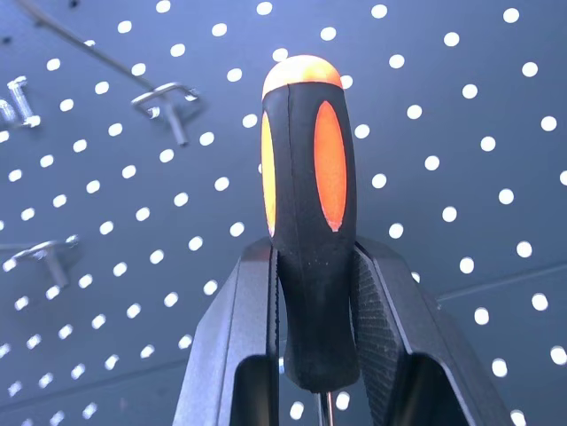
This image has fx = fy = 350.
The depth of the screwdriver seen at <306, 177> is 3.3 in.
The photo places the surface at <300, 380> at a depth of 3.6 in.
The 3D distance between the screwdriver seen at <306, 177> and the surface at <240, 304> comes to 1.3 in.
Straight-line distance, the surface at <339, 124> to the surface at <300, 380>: 2.6 in.
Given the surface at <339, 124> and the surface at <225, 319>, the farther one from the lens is the surface at <339, 124>.
